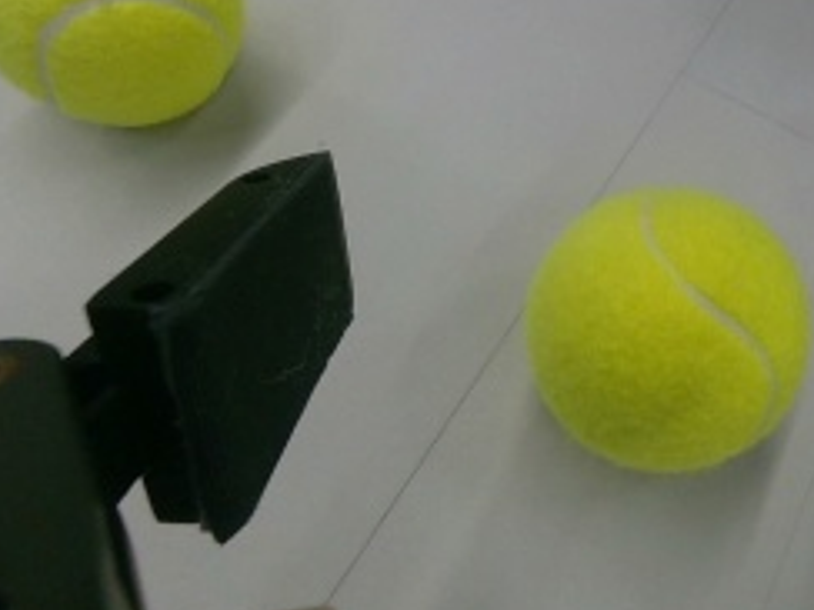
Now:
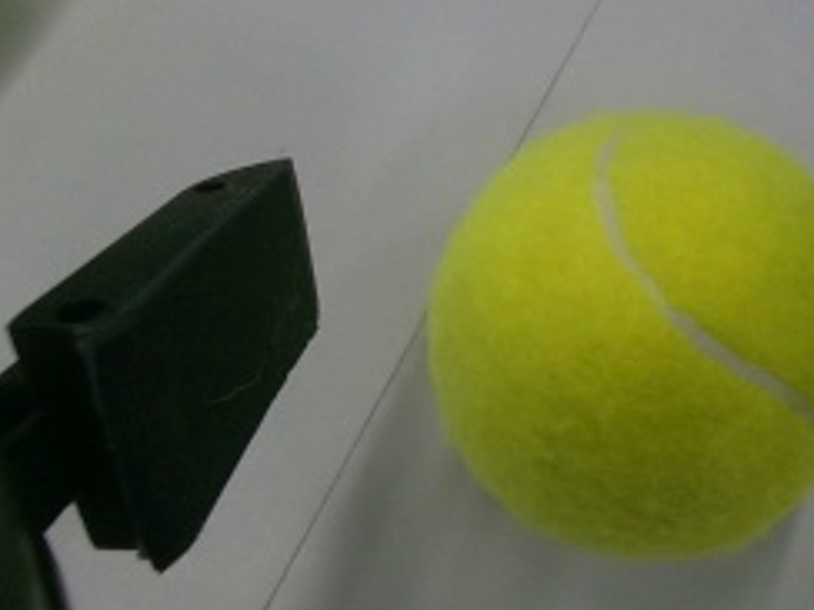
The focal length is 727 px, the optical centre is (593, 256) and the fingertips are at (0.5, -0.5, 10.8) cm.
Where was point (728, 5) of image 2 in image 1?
[728, 144]
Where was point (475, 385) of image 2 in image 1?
[560, 328]
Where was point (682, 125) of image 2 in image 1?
[692, 191]
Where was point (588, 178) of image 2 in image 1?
[637, 213]
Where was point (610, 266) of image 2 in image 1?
[648, 257]
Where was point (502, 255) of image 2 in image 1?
[583, 252]
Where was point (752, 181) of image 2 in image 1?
[733, 221]
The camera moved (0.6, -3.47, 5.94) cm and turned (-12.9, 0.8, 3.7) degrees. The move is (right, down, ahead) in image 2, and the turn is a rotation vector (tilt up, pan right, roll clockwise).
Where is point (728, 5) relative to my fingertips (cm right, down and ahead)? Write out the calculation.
In image 1: (728, 144)
Lens distortion: small
With the camera's turn undone = (728, 144) rotated by (12.9, -0.8, -3.7) degrees = (712, -41)
Disparity in y = -41 - 5 = -46 px
Pixels from centre = -41 - 256 = -297 px
Depth = (focal length · move down - pixels from centre · move ahead) / disparity = (727 · (-3.47) - (-297) · 5.94) / (-46) = (-2522.69 - (-1764.18)) / (-46) = -758.51 / (-46) = 16.5 cm
Right of the camera = (x - centre x) · depth / focal length = (728 - 593) · 16.5 / 727 = 3.1 cm
Down from the camera = (y - centre y) · depth / focal length = (5 - 256) · 16.5 / 727 = -5.7 cm
Offset = (right, down, depth) - fingertips = (3.1, -5.7, 16.5) - (0.5, -0.5, 10.8) = (2.6, -5.2, 5.7) cm
Between the fingers? no
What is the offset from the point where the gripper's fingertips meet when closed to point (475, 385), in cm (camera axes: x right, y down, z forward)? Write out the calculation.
In image 1: (560, 328)
Lens distortion: small
With the camera's turn undone = (560, 328) rotated by (12.9, -0.8, -3.7) degrees = (549, 166)
Disparity in y = 166 - 385 = -219 px
Pixels from centre = 166 - 256 = -90 px
Depth = (focal length · move down - pixels from centre · move ahead) / disparity = (727 · (-3.47) - (-90) · 5.94) / (-219) = (-2522.69 - (-534.6)) / (-219) = -1988.09 / (-219) = 9.1 cm
Right of the camera = (x - centre x) · depth / focal length = (475 - 593) · 9.1 / 727 = -1.5 cm
Down from the camera = (y - centre y) · depth / focal length = (385 - 256) · 9.1 / 727 = 1.6 cm
Offset = (right, down, depth) - fingertips = (-1.5, 1.6, 9.1) - (0.5, -0.5, 10.8) = (-2.0, 2.1, -1.7) cm
Between the fingers? maybe
